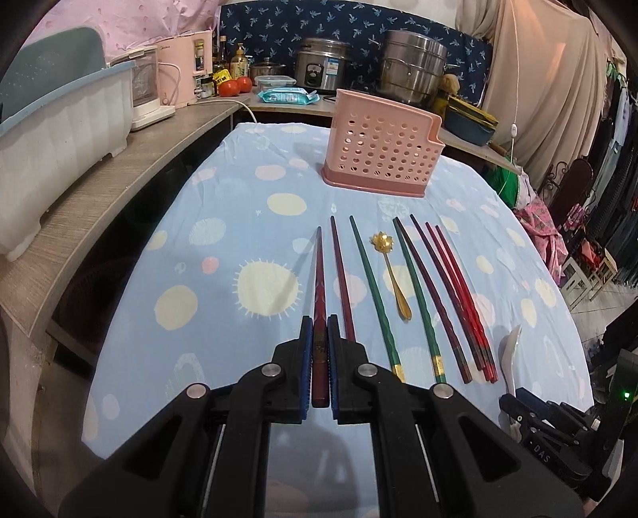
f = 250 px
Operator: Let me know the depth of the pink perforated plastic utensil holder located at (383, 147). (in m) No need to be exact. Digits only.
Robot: 0.33
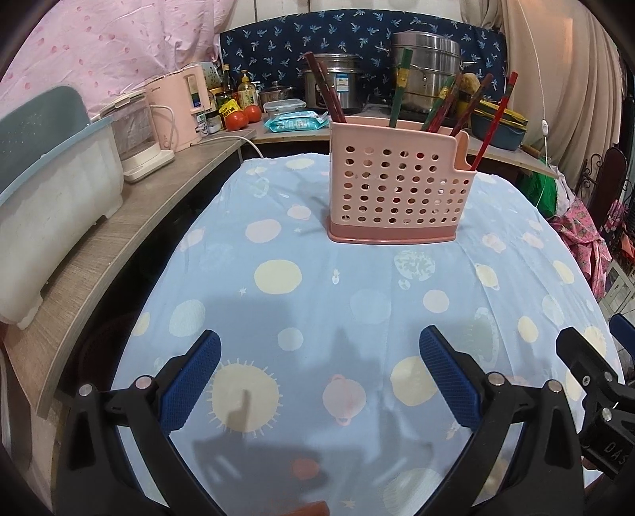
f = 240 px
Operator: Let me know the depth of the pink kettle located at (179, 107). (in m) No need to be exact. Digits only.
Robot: 0.50
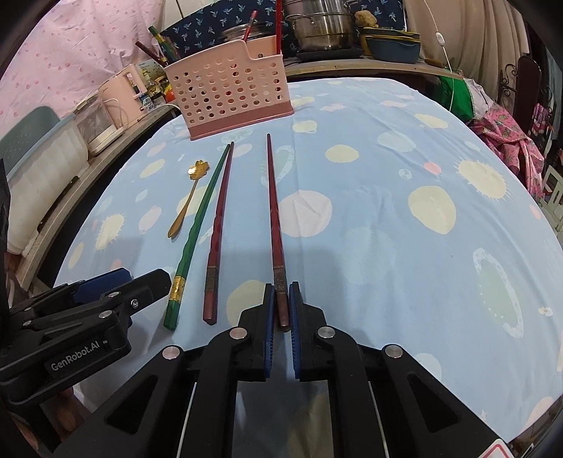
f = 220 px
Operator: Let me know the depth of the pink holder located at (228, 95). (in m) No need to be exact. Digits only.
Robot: 0.28
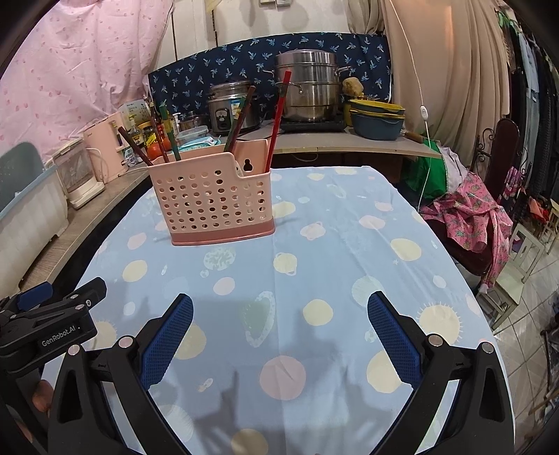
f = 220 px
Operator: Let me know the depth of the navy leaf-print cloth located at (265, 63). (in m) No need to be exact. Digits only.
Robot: 0.91
